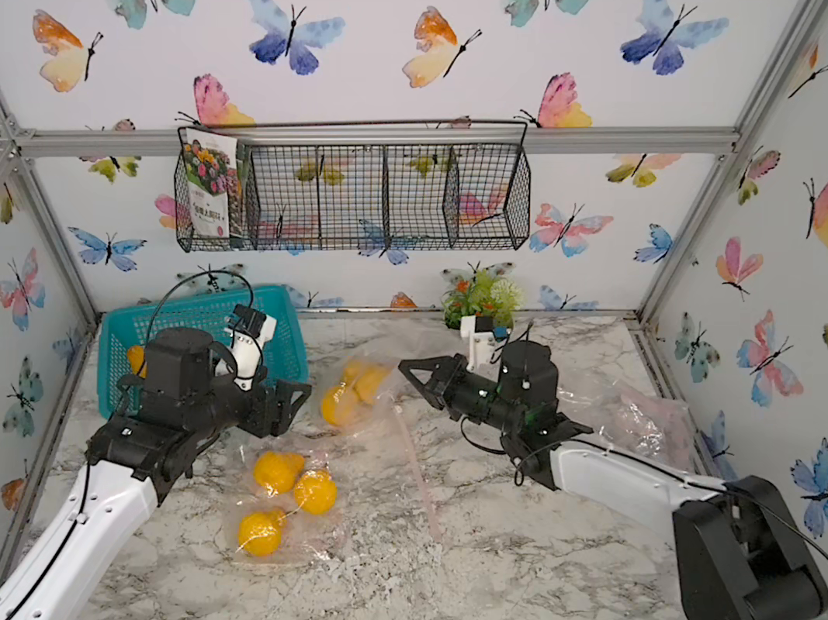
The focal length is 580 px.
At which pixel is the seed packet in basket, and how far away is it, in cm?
(209, 173), 90.8 cm
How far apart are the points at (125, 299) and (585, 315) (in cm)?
97.7
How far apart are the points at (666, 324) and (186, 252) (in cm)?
97.2
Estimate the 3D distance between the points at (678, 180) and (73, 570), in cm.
109.4
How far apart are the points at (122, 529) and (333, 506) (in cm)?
48.1
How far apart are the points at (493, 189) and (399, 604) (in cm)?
69.1
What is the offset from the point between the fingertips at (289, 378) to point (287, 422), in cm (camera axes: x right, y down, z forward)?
0.5, 5.2, -7.3
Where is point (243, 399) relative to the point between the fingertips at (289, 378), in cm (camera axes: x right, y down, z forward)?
-4.4, 2.3, -10.1
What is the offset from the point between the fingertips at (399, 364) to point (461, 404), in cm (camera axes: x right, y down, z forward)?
7.5, 5.4, -7.7
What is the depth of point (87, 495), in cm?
49.6
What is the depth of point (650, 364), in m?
1.177
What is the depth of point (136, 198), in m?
1.046
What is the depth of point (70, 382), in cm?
118.5
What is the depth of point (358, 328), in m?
1.214
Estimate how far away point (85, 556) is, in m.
0.461
